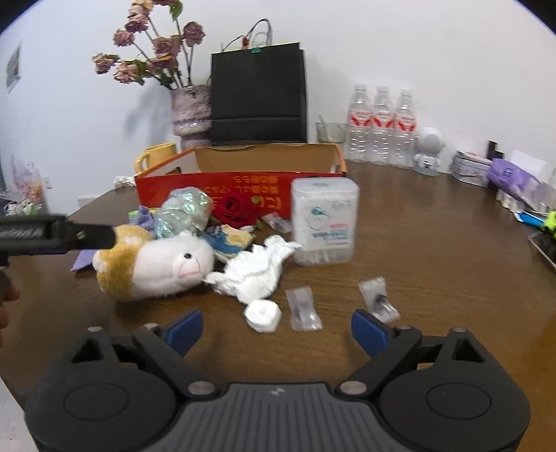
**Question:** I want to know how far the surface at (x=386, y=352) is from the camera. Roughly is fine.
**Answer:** 72 millimeters.

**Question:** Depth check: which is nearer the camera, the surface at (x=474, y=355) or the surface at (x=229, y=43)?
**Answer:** The surface at (x=474, y=355).

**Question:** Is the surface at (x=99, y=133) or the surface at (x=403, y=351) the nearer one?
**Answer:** The surface at (x=403, y=351).

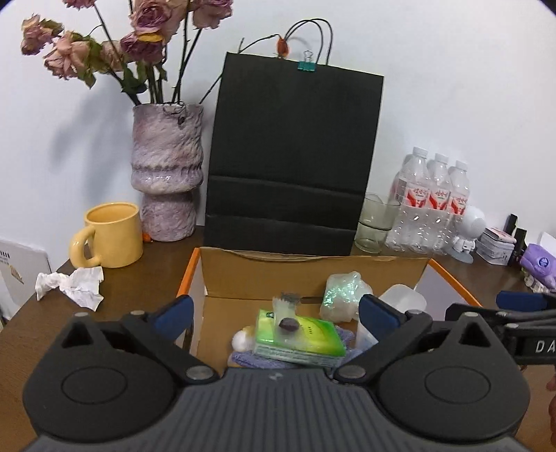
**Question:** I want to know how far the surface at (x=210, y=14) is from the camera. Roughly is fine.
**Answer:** 244 millimeters.

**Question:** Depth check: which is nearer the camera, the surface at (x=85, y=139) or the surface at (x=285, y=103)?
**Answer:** The surface at (x=285, y=103).

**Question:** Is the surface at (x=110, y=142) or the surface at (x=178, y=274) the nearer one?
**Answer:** The surface at (x=178, y=274).

